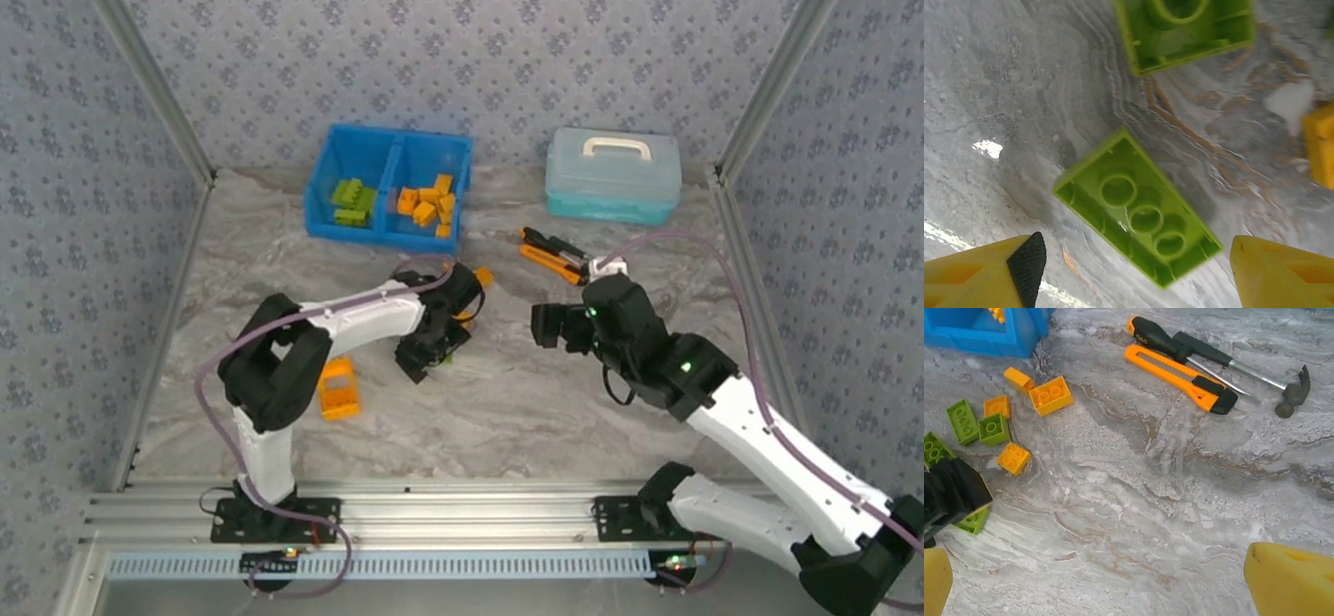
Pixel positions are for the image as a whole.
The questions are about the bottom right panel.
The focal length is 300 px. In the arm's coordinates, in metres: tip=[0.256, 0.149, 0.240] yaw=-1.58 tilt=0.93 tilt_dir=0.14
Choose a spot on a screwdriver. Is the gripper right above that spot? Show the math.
Screwdriver: at (1156, 336)
Going straight down, the gripper lands at: (1147, 586)
Gap right in the image ≈ 0.042 m
Gap up in the image ≈ 0.285 m
Image right, in the arm's axes = (cos(yaw), sin(yaw)) = (cos(-1.58), sin(-1.58)) = (-0.009, -1.000)
Image up, in the arm's axes = (-sin(yaw), cos(yaw)) = (1.000, -0.009)
Move = gap right × image right + gap up × image up = 0.042 × (-0.009, -1.000) + 0.285 × (1.000, -0.009) = (0.285, -0.045) m
Goal = tip + move = (0.256, 0.149) + (0.285, -0.045) = (0.541, 0.104) m
Length of the move = √(0.285² + (-0.045)²) = 0.289 m
Lined up (within 0.02 m)? 0.289 ≥ 0.02, so no
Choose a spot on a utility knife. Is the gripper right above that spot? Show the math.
Utility knife: at (1174, 376)
Going straight down, the gripper lands at: (1147, 586)
Gap right in the image ≈ 0.058 m
Gap up in the image ≈ 0.230 m
Image right, in the arm's axes = (cos(yaw), sin(yaw)) = (cos(-1.58), sin(-1.58)) = (-0.009, -1.000)
Image up, in the arm's axes = (-sin(yaw), cos(yaw)) = (1.000, -0.009)
Move = gap right × image right + gap up × image up = 0.058 × (-0.009, -1.000) + 0.230 × (1.000, -0.009) = (0.229, -0.060) m
Goal = tip + move = (0.256, 0.149) + (0.229, -0.060) = (0.485, 0.089) m
Length of the move = √(0.229² + (-0.060)²) = 0.237 m
Lined up (within 0.02 m)? 0.237 ≥ 0.02, so no
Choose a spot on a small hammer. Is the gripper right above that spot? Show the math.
Small hammer: at (1292, 391)
Going straight down, the gripper lands at: (1147, 586)
Gap right in the image ≈ 0.178 m
Gap up in the image ≈ 0.187 m
Image right, in the arm's axes = (cos(yaw), sin(yaw)) = (cos(-1.58), sin(-1.58)) = (-0.009, -1.000)
Image up, in the arm's axes = (-sin(yaw), cos(yaw)) = (1.000, -0.009)
Move = gap right × image right + gap up × image up = 0.178 × (-0.009, -1.000) + 0.187 × (1.000, -0.009) = (0.185, -0.180) m
Goal = tip + move = (0.256, 0.149) + (0.185, -0.180) = (0.441, -0.031) m
Length of the move = √(0.185² + (-0.180)²) = 0.258 m
Lined up (within 0.02 m)? 0.258 ≥ 0.02, so no
